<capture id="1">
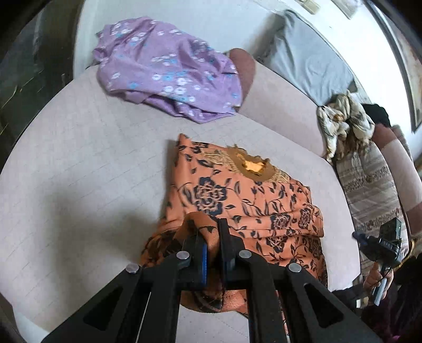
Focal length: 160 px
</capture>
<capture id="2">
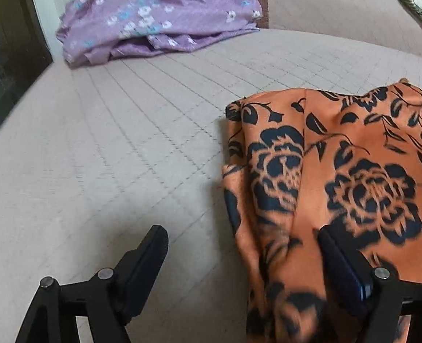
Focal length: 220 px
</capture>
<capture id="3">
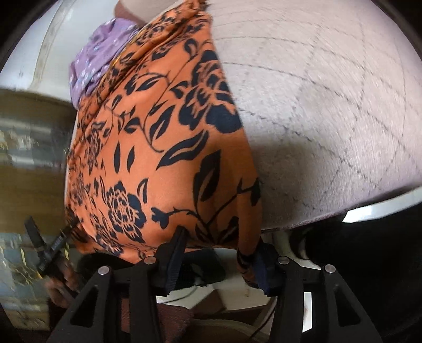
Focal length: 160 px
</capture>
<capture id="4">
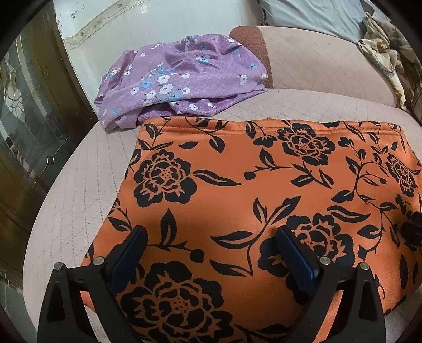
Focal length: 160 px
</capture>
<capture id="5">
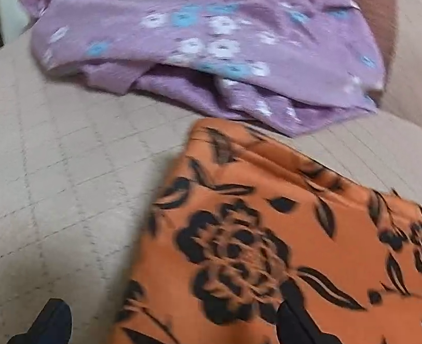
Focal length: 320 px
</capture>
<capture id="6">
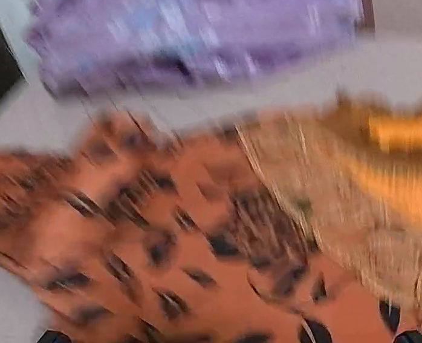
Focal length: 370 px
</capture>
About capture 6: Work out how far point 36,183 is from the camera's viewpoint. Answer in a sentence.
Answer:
The distance from the camera to point 36,183 is 327 mm.
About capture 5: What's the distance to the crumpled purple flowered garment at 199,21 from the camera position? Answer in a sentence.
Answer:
The distance between the lens and the crumpled purple flowered garment at 199,21 is 290 mm.
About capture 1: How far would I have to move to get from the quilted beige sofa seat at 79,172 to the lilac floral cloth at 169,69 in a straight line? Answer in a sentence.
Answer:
The segment joining the quilted beige sofa seat at 79,172 and the lilac floral cloth at 169,69 has a length of 344 mm.
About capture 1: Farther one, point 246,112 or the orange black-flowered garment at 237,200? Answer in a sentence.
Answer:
Of the pair point 246,112 and the orange black-flowered garment at 237,200, the one farther out is point 246,112.
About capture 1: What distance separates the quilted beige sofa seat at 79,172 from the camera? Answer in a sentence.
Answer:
The photo places the quilted beige sofa seat at 79,172 at a depth of 219 mm.
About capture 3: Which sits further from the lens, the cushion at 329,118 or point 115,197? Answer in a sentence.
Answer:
Of the two, point 115,197 and the cushion at 329,118, the farther is point 115,197.
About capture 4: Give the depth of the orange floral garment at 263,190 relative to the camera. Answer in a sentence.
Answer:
The range from the camera to the orange floral garment at 263,190 is 140 mm.
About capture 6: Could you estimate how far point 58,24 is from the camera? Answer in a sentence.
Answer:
From the look of it, point 58,24 is 527 mm from the camera.
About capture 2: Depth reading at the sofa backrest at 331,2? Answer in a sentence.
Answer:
From the look of it, the sofa backrest at 331,2 is 383 mm from the camera.
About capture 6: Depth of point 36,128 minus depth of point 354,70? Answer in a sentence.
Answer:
With point 354,70 set to zero depth, point 36,128 sits at 66 mm.
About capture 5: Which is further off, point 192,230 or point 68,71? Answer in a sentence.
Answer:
Between point 192,230 and point 68,71, the object deeper in the scene is point 68,71.
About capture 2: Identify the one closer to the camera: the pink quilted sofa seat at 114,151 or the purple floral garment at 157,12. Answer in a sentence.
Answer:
The nearer to the camera, of the pink quilted sofa seat at 114,151 and the purple floral garment at 157,12, is the pink quilted sofa seat.
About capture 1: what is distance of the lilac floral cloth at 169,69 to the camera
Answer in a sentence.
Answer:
Measured from the camera, the lilac floral cloth at 169,69 is 357 mm away.
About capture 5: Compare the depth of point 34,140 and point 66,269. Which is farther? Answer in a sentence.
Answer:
Between point 34,140 and point 66,269, the more distant from the lens is point 34,140.
